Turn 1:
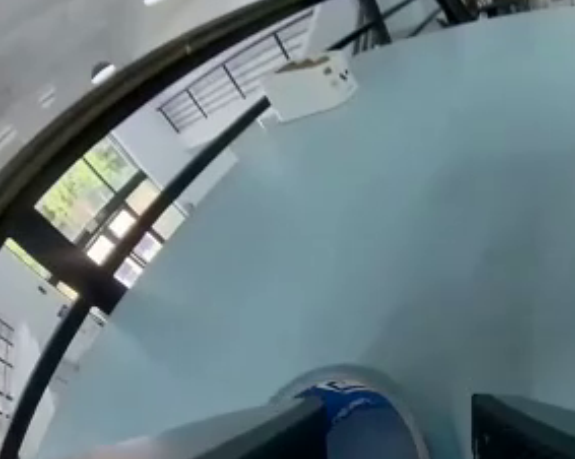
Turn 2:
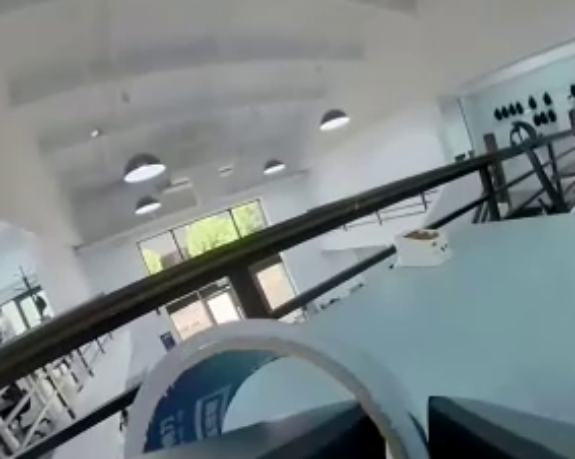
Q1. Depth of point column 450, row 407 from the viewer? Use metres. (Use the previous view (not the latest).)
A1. Relative to the camera, point column 450, row 407 sits at a depth of 0.124m.

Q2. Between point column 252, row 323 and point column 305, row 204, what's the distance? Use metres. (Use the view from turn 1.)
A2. The direct distance between point column 252, row 323 and point column 305, row 204 works out to 0.148m.

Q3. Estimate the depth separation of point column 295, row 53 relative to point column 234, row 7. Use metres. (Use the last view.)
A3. Point column 295, row 53 is farther from the camera than point column 234, row 7 by 1.217m.

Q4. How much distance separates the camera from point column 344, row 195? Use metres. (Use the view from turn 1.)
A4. From where the picture was taken, point column 344, row 195 is about 0.317m away.

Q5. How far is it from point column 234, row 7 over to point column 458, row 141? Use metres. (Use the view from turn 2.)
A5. Measured point to point, point column 234, row 7 and point column 458, row 141 are 4.360m apart.

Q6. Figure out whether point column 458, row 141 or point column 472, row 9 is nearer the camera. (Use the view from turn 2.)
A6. Between point column 472, row 9 and point column 458, row 141, the one more in the foreground is point column 472, row 9.

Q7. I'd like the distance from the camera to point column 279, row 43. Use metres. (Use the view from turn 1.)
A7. The range from the camera to point column 279, row 43 is 5.257m.

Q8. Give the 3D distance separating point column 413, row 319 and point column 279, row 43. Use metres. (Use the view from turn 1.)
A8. The actual distance between point column 413, row 319 and point column 279, row 43 is close to 6.087m.

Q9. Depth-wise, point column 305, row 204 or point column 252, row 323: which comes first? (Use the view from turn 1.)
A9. Of point column 305, row 204 and point column 252, row 323, the shallower in depth is point column 252, row 323.

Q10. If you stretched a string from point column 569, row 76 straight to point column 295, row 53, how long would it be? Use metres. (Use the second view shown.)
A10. The vector from point column 569, row 76 to point column 295, row 53 has a length of 4.848m.

